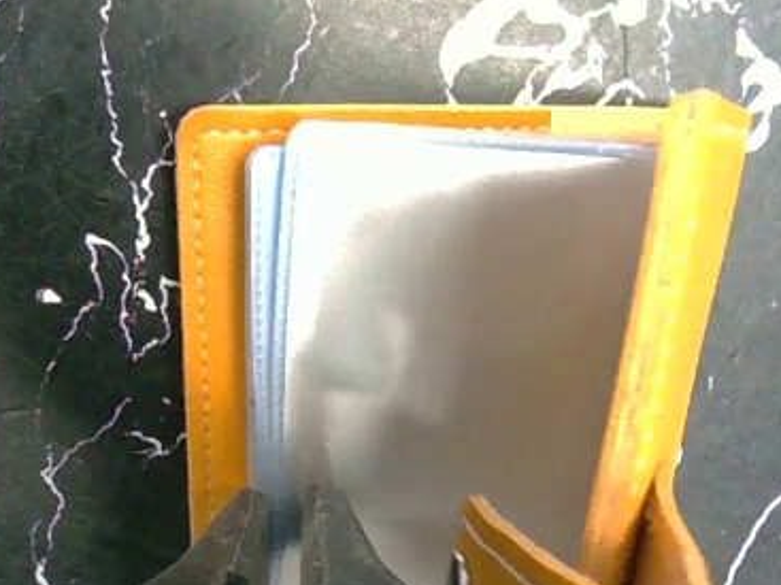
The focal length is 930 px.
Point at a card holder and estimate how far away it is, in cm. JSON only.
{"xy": [609, 549], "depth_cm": 12.2}
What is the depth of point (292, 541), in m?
0.150
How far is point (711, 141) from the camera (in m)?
0.117
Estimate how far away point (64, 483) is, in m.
0.160
